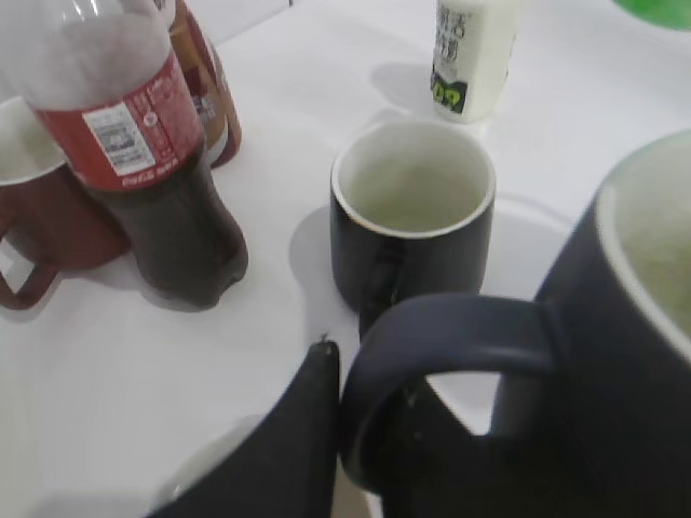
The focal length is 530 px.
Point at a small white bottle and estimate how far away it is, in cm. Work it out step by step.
Location: (471, 53)
Endpoints: (433, 57), (508, 63)
Span in pixels = sqrt((508 - 433)^2 + (63 - 57)^2) = 75 px
Real span: about 5.3 cm
Distance = focal length * real span / span in pixels = 530 * 5.3 / 75 = 37.5 cm
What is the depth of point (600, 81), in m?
0.425
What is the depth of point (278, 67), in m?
0.466
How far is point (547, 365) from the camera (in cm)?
7.7
